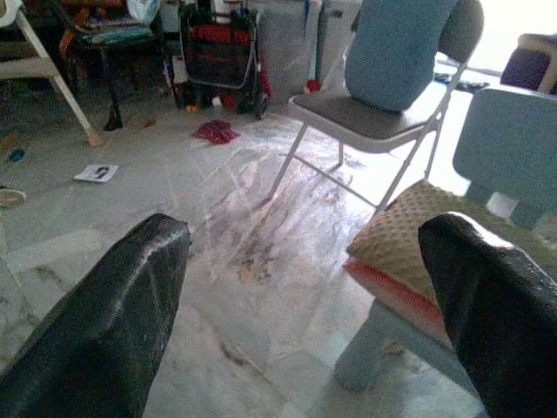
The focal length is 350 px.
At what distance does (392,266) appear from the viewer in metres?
0.60

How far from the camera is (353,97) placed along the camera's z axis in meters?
1.16

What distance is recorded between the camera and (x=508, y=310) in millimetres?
67

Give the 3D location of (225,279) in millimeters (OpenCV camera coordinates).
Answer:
(-157, 216, 1052)

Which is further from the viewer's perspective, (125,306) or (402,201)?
(402,201)

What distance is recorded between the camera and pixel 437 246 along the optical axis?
0.306ft

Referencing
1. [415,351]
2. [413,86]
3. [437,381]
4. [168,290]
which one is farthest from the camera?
[413,86]

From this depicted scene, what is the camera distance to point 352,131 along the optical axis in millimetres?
961

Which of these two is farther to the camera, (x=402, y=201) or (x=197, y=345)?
(x=197, y=345)

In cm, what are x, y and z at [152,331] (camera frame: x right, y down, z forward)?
(-2.7, 2.7, 7.5)

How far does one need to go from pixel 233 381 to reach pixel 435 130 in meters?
0.91

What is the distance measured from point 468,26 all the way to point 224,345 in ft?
3.42

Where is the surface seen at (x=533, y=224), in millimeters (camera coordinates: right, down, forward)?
(478, 33, 661)

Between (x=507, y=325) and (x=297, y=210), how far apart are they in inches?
49.33

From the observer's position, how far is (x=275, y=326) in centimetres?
94.2

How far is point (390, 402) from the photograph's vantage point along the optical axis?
0.81 meters

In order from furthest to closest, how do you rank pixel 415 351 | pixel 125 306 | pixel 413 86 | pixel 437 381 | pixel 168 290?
pixel 413 86 → pixel 437 381 → pixel 415 351 → pixel 168 290 → pixel 125 306

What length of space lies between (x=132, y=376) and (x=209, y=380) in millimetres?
857

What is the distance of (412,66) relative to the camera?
0.99 metres

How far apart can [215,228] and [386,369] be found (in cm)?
67.8

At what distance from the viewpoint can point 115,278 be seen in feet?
0.22

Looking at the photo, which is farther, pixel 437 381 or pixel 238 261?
pixel 238 261

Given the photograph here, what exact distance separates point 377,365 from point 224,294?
1.466 feet
